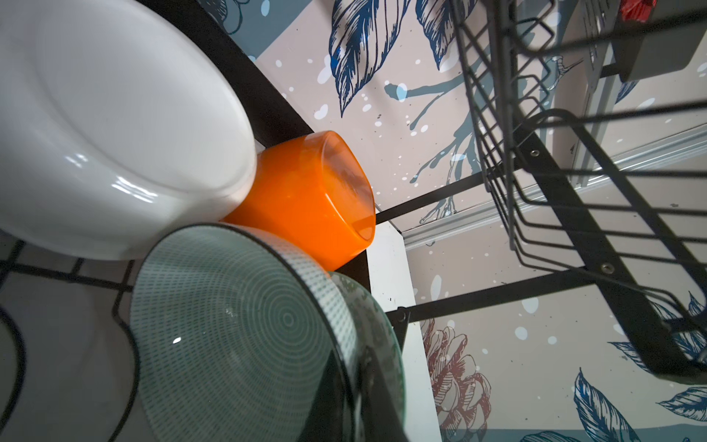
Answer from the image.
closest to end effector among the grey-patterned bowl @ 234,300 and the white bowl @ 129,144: grey-patterned bowl
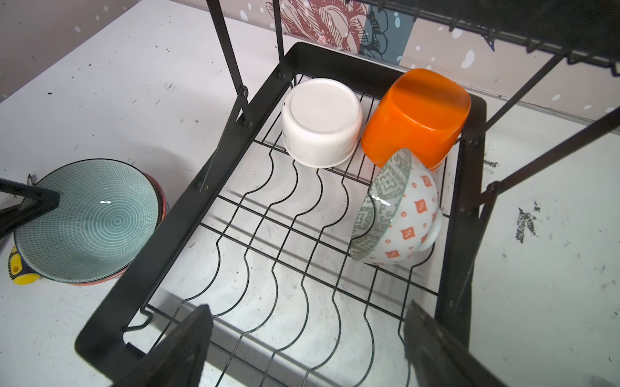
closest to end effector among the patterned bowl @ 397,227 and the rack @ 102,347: patterned bowl
